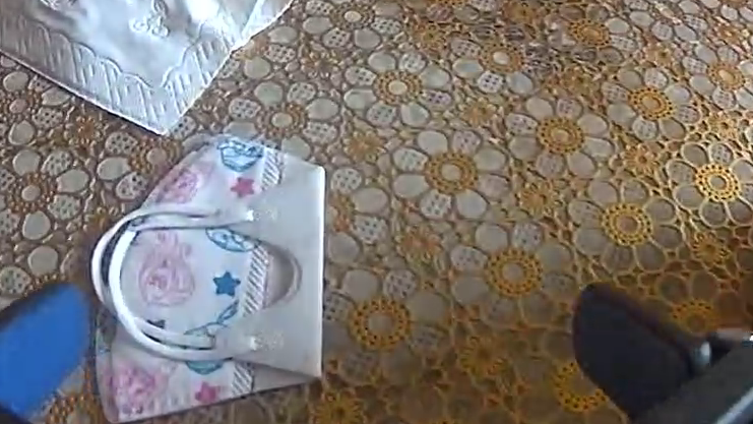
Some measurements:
Which way should the camera pan to bring the printed face mask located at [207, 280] to the centre of the view, right or left?
A: right
B: left
Answer: B
If every pixel's x were replaced by width minus x, which side would the printed face mask land on, left or right?
A: left
B: right
Answer: B
